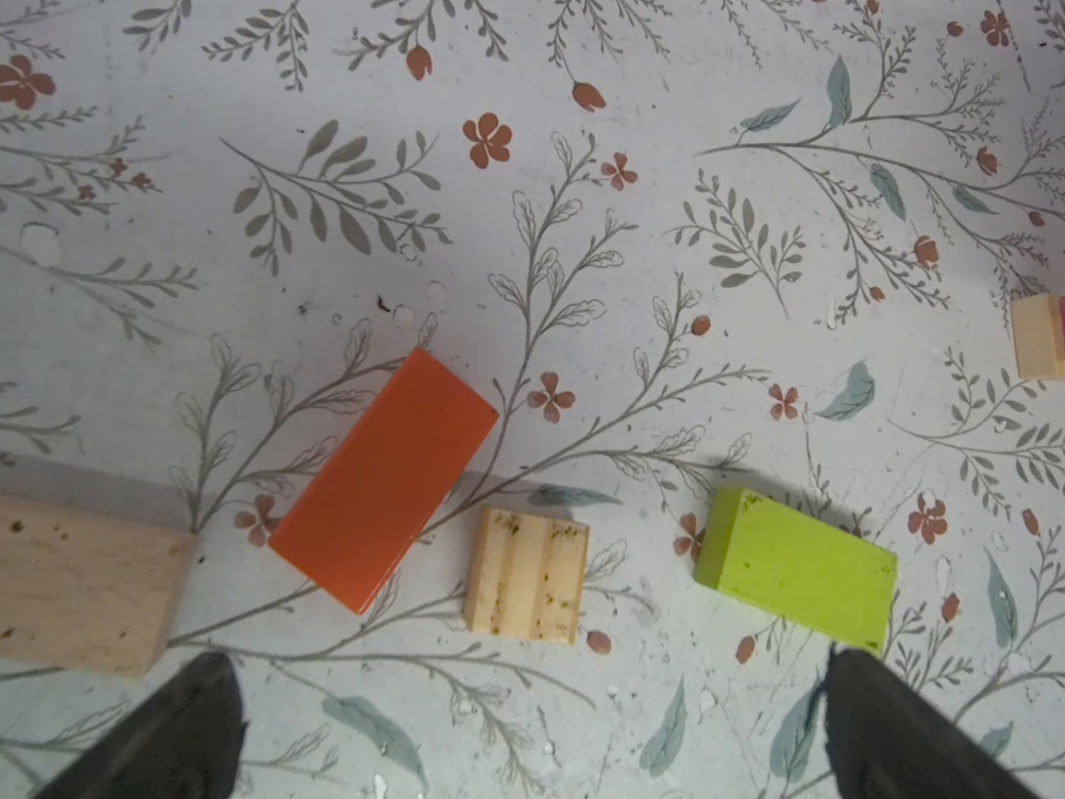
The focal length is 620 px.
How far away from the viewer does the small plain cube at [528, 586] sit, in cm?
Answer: The small plain cube at [528, 586] is at a depth of 16.9 cm.
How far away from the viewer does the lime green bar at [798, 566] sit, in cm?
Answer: The lime green bar at [798, 566] is at a depth of 19.1 cm.
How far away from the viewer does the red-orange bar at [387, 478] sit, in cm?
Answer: The red-orange bar at [387, 478] is at a depth of 16.4 cm.
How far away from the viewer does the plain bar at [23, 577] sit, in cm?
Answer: The plain bar at [23, 577] is at a depth of 14.0 cm.
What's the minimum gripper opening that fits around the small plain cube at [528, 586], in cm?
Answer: Side to side, the width of the small plain cube at [528, 586] is about 3.2 cm.
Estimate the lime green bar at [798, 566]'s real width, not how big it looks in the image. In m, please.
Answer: The lime green bar at [798, 566] measures 0.030 m across.
